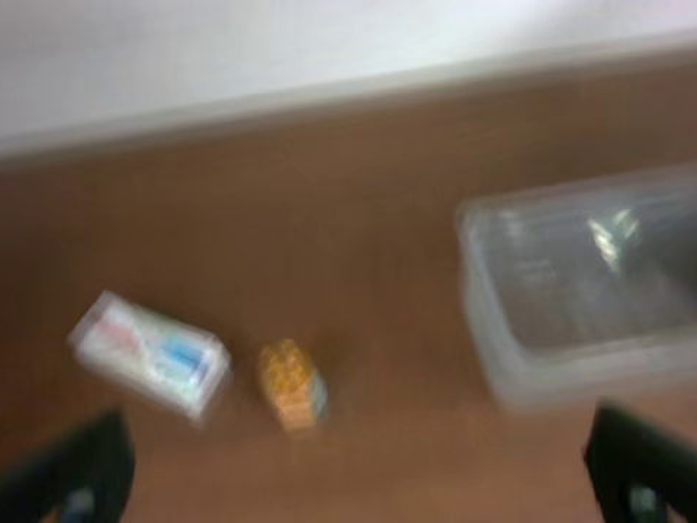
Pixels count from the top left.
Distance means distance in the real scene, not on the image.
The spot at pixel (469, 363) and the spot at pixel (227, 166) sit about 358 millimeters from each other.
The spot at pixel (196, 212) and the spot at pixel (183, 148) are 115 millimeters apart.
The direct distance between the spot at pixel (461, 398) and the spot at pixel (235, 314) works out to 213 millimeters.
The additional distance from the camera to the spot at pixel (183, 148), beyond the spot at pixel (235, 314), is 149 millimeters.
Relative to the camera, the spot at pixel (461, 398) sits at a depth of 370 millimeters.
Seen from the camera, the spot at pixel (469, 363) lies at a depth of 387 millimeters.
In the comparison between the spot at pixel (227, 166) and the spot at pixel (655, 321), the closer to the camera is the spot at pixel (655, 321).
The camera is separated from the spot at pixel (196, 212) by 519 millimeters.
